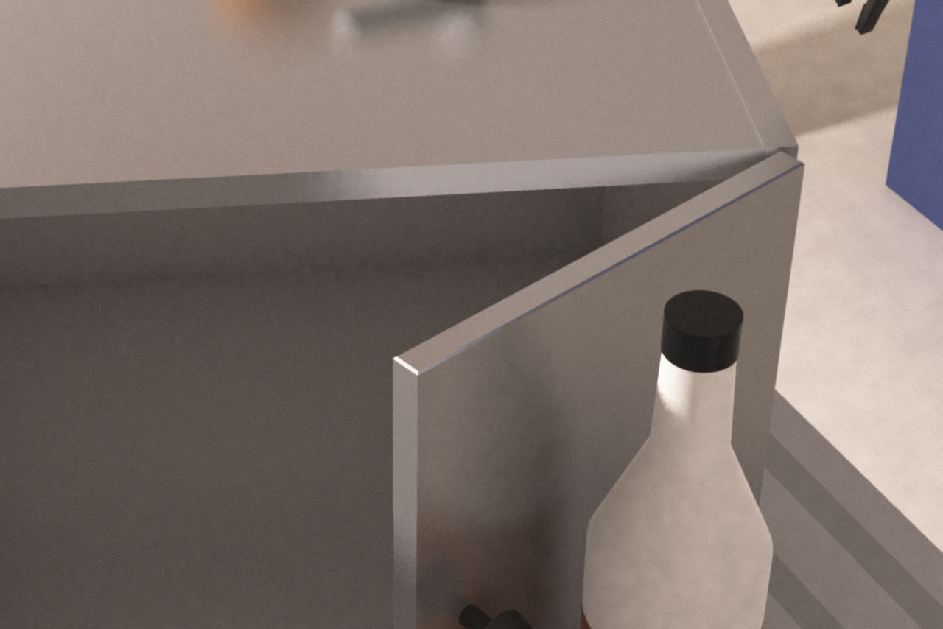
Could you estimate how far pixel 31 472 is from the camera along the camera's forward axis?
1.151m

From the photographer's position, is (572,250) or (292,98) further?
(572,250)

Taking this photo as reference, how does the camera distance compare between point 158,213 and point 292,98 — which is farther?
point 158,213

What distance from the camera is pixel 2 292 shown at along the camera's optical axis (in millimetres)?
1286

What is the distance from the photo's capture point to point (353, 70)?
0.970 meters

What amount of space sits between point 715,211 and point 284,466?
14.44 inches

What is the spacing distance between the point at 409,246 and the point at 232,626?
1.091 feet

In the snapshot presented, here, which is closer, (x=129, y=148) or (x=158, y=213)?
(x=129, y=148)

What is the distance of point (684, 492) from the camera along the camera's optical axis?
32.39 inches

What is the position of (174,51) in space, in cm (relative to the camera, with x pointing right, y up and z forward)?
(-13.8, 12.2, 98.1)

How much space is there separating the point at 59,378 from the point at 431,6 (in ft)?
1.139

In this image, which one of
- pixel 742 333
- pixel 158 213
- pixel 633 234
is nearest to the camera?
pixel 633 234

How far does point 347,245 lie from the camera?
1306 millimetres

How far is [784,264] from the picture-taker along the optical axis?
3.089ft

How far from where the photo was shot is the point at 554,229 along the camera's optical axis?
1.319 meters

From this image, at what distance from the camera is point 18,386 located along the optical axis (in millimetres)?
1211

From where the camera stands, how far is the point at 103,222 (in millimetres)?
1273

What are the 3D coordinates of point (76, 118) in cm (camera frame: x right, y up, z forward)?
(-17.4, 8.7, 93.1)

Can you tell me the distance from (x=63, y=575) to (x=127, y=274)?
265mm

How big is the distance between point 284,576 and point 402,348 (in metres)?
0.205

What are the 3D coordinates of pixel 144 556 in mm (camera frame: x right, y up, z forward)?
(-170, -126, 1098)

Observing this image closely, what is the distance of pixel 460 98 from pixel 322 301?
0.355m

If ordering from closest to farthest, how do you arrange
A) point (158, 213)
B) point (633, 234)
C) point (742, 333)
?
point (633, 234)
point (742, 333)
point (158, 213)
